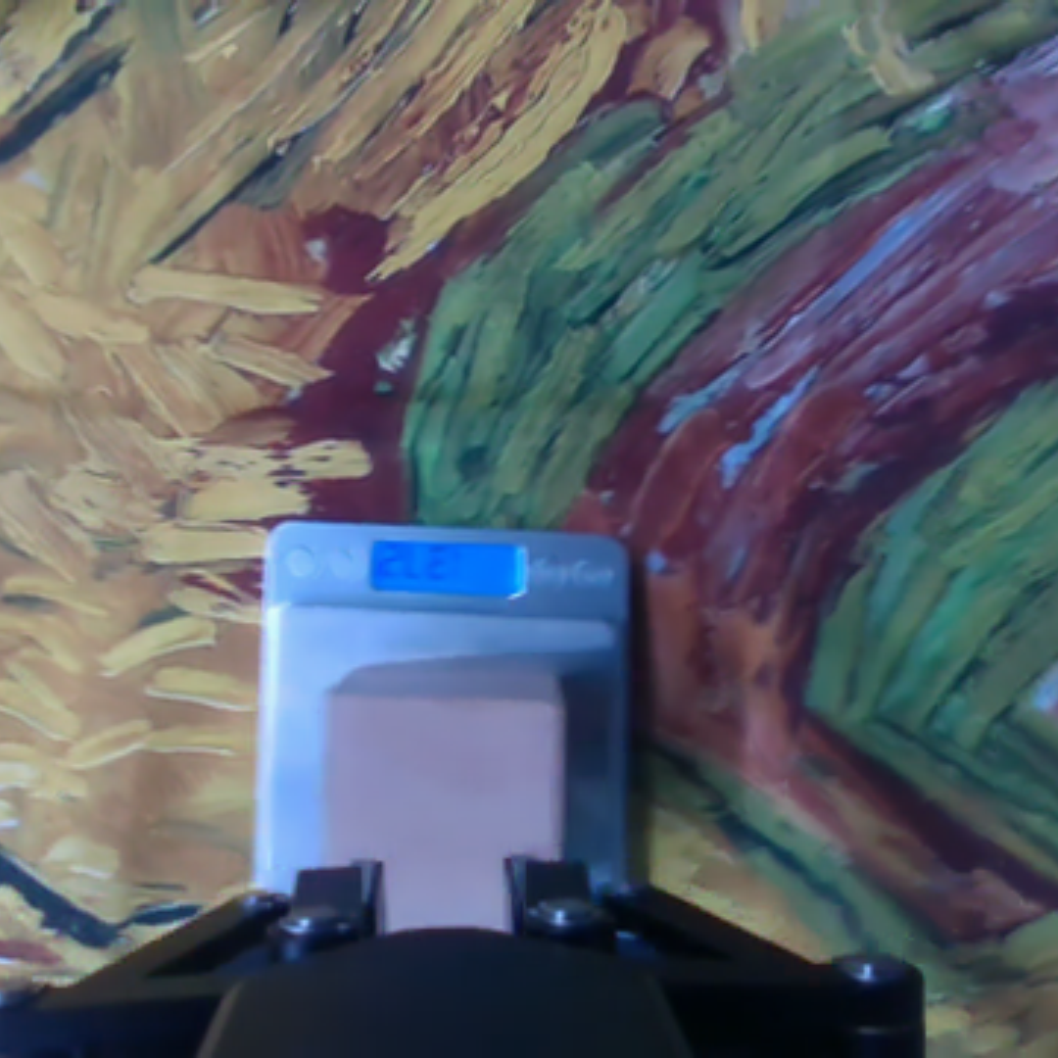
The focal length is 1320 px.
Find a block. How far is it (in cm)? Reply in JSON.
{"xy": [445, 730], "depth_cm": 31.4}
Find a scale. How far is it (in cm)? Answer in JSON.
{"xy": [392, 598], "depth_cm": 38.1}
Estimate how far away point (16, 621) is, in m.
0.397
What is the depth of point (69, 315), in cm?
39.8
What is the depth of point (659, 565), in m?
0.386
